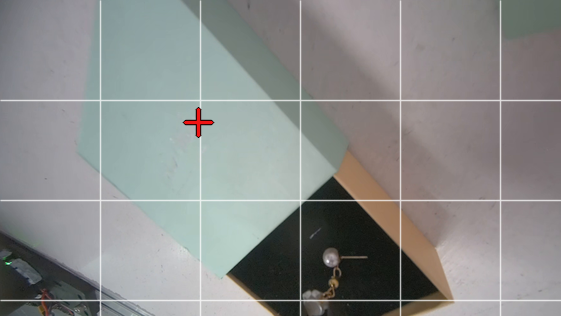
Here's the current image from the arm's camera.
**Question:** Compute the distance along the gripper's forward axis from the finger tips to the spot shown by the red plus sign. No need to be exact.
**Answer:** About 2 centimetres, forward only.

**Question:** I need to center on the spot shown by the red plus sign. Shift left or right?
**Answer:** left

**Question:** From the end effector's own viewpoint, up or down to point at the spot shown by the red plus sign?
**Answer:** Move up in the image.

